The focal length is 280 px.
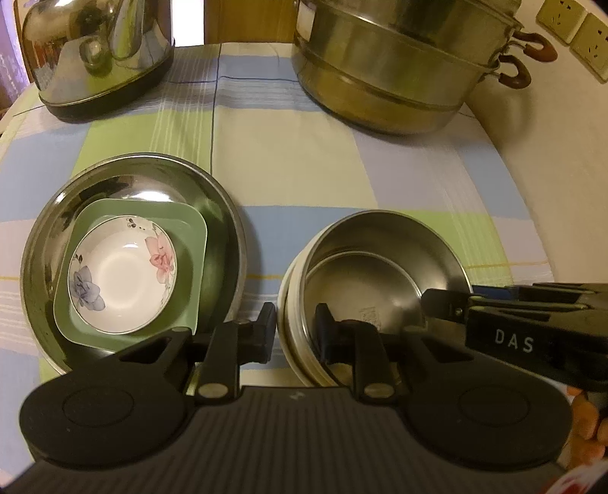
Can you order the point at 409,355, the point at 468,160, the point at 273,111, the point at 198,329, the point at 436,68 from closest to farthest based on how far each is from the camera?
the point at 409,355
the point at 198,329
the point at 436,68
the point at 273,111
the point at 468,160

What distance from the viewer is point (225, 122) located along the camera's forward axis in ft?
1.000

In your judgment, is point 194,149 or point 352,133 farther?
point 352,133

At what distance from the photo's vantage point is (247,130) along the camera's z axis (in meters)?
0.304

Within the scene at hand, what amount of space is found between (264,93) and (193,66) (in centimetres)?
13.6

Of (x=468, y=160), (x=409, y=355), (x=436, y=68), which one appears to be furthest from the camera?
(x=468, y=160)

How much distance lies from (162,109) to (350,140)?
0.786 feet

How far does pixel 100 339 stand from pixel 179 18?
48.3cm

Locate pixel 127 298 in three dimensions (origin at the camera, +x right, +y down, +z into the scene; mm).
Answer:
(-139, 47, 201)

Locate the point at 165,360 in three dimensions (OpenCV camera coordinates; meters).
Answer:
(-0.037, 0.034, 0.069)

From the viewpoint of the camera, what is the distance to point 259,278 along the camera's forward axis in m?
0.232

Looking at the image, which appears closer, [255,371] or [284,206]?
[255,371]

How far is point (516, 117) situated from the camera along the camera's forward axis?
0.339 metres

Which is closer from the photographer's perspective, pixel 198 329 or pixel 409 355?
pixel 409 355

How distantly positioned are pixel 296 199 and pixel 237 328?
189mm

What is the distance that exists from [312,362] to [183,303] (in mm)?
131

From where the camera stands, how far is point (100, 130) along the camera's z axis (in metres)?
0.274

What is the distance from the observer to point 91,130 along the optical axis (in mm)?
272

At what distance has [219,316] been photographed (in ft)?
0.629

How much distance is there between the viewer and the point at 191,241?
0.757 feet

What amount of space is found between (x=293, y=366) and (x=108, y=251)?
188 millimetres

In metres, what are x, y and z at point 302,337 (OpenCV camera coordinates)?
(0.003, 0.043, 0.121)

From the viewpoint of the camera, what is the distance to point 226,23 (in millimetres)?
365
